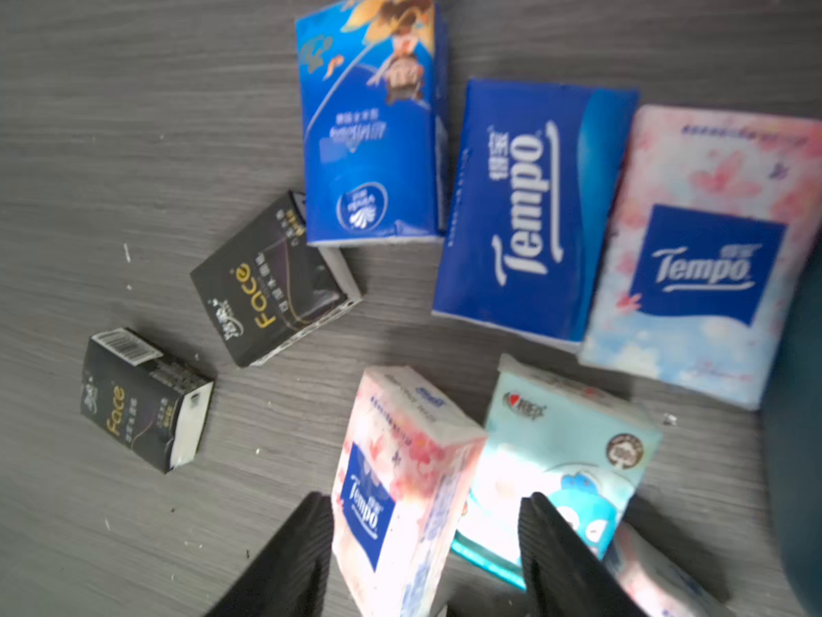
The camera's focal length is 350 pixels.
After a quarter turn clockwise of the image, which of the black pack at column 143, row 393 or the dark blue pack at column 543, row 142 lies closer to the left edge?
The black pack.
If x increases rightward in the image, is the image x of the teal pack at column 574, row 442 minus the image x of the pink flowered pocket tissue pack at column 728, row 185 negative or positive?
Negative.
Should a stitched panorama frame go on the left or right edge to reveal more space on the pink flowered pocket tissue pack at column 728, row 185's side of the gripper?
Right.
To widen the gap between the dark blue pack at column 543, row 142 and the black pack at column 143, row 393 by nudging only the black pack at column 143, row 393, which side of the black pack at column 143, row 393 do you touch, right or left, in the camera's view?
Right.
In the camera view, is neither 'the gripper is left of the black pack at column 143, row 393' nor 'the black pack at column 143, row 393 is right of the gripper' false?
No.
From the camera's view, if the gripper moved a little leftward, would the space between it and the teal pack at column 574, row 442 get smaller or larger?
Larger.
